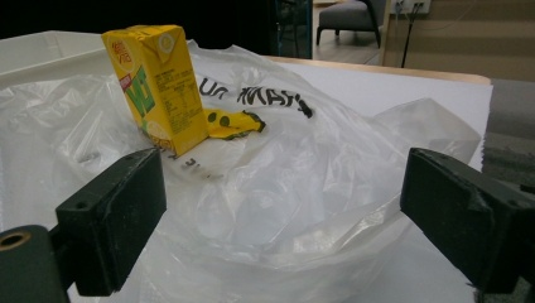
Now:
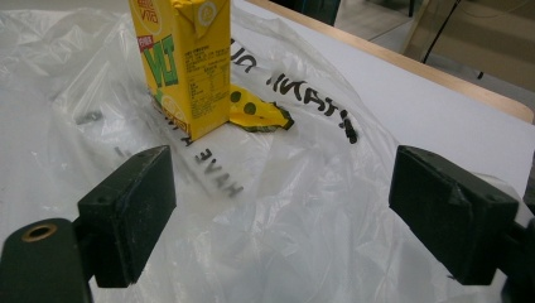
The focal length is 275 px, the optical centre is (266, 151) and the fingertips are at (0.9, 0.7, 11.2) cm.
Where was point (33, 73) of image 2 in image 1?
[39, 126]
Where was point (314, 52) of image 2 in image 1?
[265, 61]
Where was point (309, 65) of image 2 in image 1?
[263, 71]
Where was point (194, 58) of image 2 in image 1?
[163, 79]
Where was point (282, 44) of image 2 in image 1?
[239, 63]
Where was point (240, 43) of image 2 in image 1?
[212, 79]
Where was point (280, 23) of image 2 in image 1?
[235, 48]
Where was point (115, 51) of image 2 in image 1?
[105, 101]
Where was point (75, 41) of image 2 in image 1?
[72, 99]
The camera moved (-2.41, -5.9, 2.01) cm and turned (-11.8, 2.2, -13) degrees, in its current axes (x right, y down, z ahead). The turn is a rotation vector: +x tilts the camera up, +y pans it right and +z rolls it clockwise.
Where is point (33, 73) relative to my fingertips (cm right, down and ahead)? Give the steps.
In image 1: (39, 126)
Lens distortion: small
Without the rotation = (39, 126) rotated by (11.8, -2.2, 13) degrees = (25, 8)
Parallax in y = 8 - 73 = -65 px
Pixels from centre = 8 - 151 = -143 px
Depth = (focal length * move down - pixels from centre * move ahead) / parallax = (275 * (-5.9) - (-143) * 2.01) / (-65) = (-1622.5 - (-287.43)) / (-65) = -1335.07 / (-65) = 20.5 cm
Right of the camera: about -17.6 cm
Down from the camera: about -5.8 cm
From the fingertips = (right, down, depth) - fingertips = (-17.6, -5.8, 20.5) - (0.9, 0.7, 11.2) = (-18.5, -6.5, 9.3) cm
If I closed now, would that point be between the fingertips? no
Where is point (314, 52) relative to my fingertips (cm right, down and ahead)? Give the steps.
In image 1: (265, 61)
Lens distortion: small
Without the rotation = (265, 61) rotated by (11.8, -2.2, 13) degrees = (283, -6)
Parallax in y = -6 - 52 = -58 px
Pixels from centre = -6 - 151 = -157 px
Depth = (focal length * move down - pixels from centre * move ahead) / parallax = (275 * (-5.9) - (-157) * 2.01) / (-58) = (-1622.5 - (-315.57)) / (-58) = -1306.93 / (-58) = 22.5 cm
Right of the camera = (x - centre x) * depth / focal length = (314 - 266) * 22.5 / 275 = 3.9 cm
Down from the camera = (y - centre y) * depth / focal length = (52 - 151) * 22.5 / 275 = -8.1 cm
From the fingertips = (right, down, depth) - fingertips = (3.9, -8.1, 22.5) - (0.9, 0.7, 11.2) = (3.0, -8.8, 11.3) cm
If I closed now, would that point be between the fingertips? no
